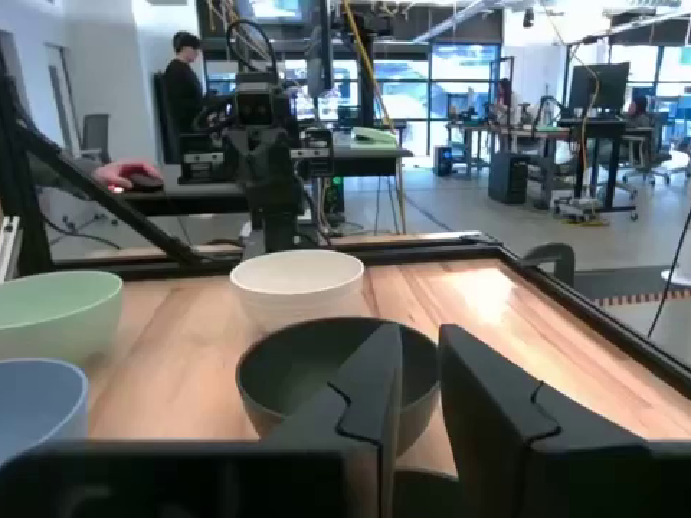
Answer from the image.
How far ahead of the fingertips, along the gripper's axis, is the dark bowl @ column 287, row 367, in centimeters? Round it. 24
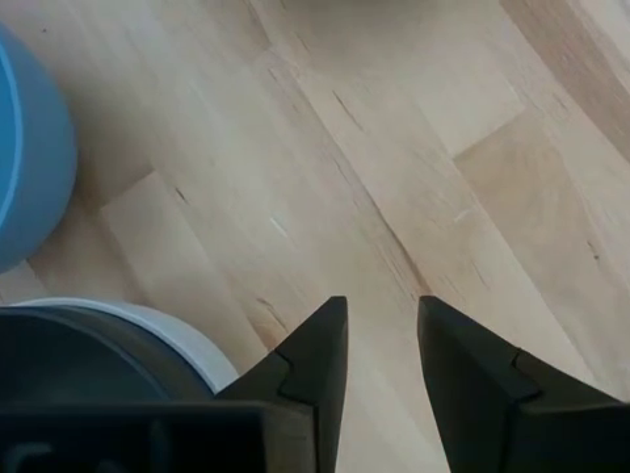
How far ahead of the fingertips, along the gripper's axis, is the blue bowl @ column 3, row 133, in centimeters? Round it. 15
